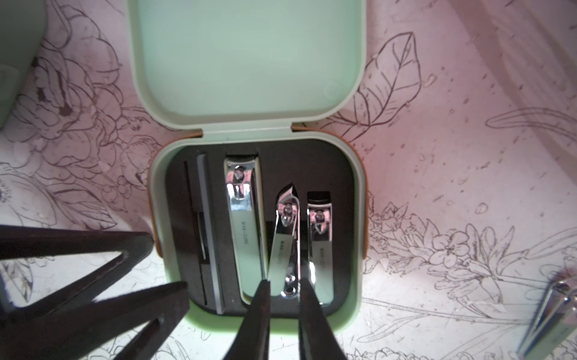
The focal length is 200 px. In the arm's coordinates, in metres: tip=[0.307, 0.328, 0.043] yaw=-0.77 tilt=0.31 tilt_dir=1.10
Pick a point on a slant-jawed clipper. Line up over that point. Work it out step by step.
Slant-jawed clipper: pixel (286, 237)
Spot straight below the gripper: (288, 269)
Gap right in the picture ~ -0.001 m
Gap up in the picture ~ 0.017 m
Picture right, in the arm's axes = (cos(yaw), sin(yaw)) = (cos(-0.77), sin(-0.77)) = (0.718, -0.696)
Picture up, in the arm's axes = (-sin(yaw), cos(yaw)) = (0.696, 0.718)
Move = gap right * picture right + gap up * picture up = -0.001 * (0.718, -0.696) + 0.017 * (0.696, 0.718) = (0.011, 0.013) m
Goal = tip + move = (0.307, 0.328) + (0.011, 0.013) = (0.318, 0.341) m
Length of the move = sqrt(0.011**2 + 0.013**2) = 0.017 m
Lined up before moving (within 0.02 m)? 0.017 < 0.02, so yes
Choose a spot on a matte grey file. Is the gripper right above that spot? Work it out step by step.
Matte grey file: pixel (208, 237)
Spot straight below the gripper: (288, 269)
Gap right in the picture ~ -0.045 m
Gap up in the picture ~ 0.015 m
Picture right, in the arm's axes = (cos(yaw), sin(yaw)) = (cos(-0.77), sin(-0.77)) = (0.718, -0.696)
Picture up, in the arm's axes = (-sin(yaw), cos(yaw)) = (0.696, 0.718)
Move = gap right * picture right + gap up * picture up = -0.045 * (0.718, -0.696) + 0.015 * (0.696, 0.718) = (-0.022, 0.042) m
Goal = tip + move = (0.307, 0.328) + (-0.022, 0.042) = (0.285, 0.370) m
Length of the move = sqrt((-0.022)**2 + 0.042**2) = 0.047 m
Lined up (within 0.02 m)? 0.047 >= 0.02, so no
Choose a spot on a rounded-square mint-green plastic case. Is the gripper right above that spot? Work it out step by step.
Rounded-square mint-green plastic case: pixel (359, 218)
Spot straight below the gripper: (288, 269)
Gap right in the picture ~ 0.035 m
Gap up in the picture ~ 0.030 m
Picture right, in the arm's axes = (cos(yaw), sin(yaw)) = (cos(-0.77), sin(-0.77)) = (0.718, -0.696)
Picture up, in the arm's axes = (-sin(yaw), cos(yaw)) = (0.696, 0.718)
Move = gap right * picture right + gap up * picture up = 0.035 * (0.718, -0.696) + 0.030 * (0.696, 0.718) = (0.046, -0.003) m
Goal = tip + move = (0.307, 0.328) + (0.046, -0.003) = (0.353, 0.325) m
Length of the move = sqrt(0.046**2 + (-0.003)**2) = 0.046 m
Lined up (within 0.02 m)? 0.046 >= 0.02, so no
